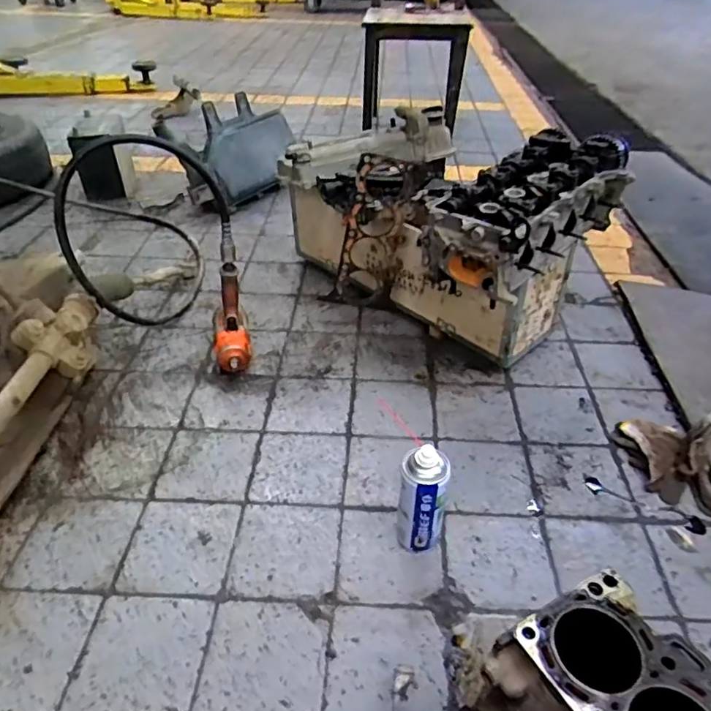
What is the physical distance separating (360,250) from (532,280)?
0.411 metres

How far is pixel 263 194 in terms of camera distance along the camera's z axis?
180.0 centimetres

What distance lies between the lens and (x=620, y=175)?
3.295 ft

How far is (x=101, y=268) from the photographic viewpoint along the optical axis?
4.764 feet

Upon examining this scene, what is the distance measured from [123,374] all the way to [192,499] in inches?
14.83

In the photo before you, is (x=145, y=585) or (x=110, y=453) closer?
(x=145, y=585)

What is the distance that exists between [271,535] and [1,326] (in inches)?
23.94

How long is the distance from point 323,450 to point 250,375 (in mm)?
254

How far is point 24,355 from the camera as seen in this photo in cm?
96.3

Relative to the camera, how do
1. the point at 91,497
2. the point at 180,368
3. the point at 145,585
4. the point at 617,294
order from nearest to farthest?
the point at 145,585, the point at 91,497, the point at 180,368, the point at 617,294

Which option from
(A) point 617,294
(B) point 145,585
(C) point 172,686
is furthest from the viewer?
(A) point 617,294

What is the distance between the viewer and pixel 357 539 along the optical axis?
825mm

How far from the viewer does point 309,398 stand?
1.075 m

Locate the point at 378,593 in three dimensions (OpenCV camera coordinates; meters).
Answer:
(0.032, 0.328, 0.761)

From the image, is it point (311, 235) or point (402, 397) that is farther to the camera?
point (311, 235)

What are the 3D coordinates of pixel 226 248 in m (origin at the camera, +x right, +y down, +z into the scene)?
(-0.250, -0.207, 1.086)

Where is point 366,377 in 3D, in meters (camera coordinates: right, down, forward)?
(0.022, 0.044, 1.134)

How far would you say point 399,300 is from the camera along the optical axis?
1258mm

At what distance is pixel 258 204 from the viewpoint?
1.763m

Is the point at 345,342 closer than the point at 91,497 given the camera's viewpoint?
No

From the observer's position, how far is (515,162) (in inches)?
40.42

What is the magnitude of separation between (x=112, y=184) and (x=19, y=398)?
110.9 centimetres

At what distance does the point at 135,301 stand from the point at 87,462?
0.515 m
